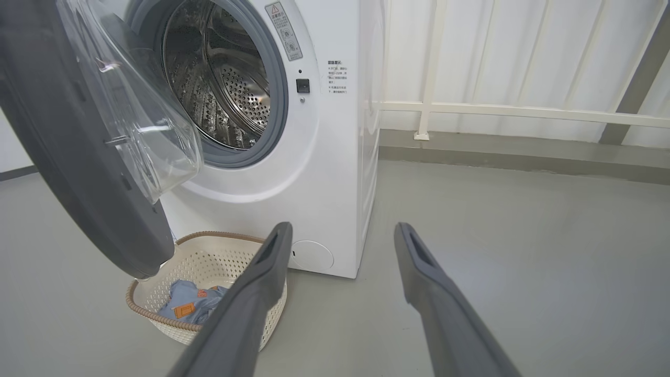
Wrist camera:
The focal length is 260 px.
The cream perforated basket at pixel x=219, y=256 sits 63.8 cm from the camera.
Straight-line distance, the cream perforated basket at pixel x=219, y=256 to the spot at pixel x=595, y=337: 82.9 cm.
The distance from the camera to the spot at pixel x=484, y=267 is 65.3 cm.
The distance between the camera and the spot at pixel x=387, y=147 comes out to 119.1 cm.
The spot at pixel x=220, y=252 appears at a camera distance of 63.2 cm.
The straight-line distance between the spot at pixel x=387, y=147 and the spot at pixel x=387, y=356 is 87.8 cm.
